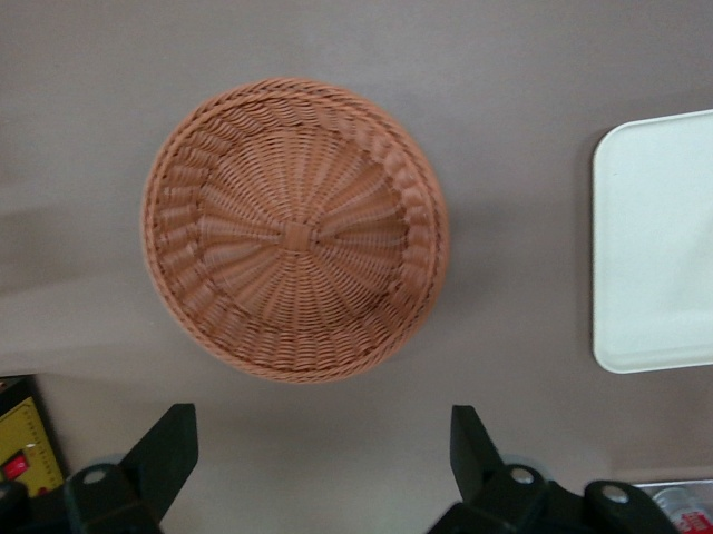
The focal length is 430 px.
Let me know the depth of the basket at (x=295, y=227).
44 centimetres

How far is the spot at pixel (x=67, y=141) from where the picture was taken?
44 centimetres

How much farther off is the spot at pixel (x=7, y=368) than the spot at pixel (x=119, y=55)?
11 centimetres

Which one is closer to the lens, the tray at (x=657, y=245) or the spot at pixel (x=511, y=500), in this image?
the spot at pixel (x=511, y=500)

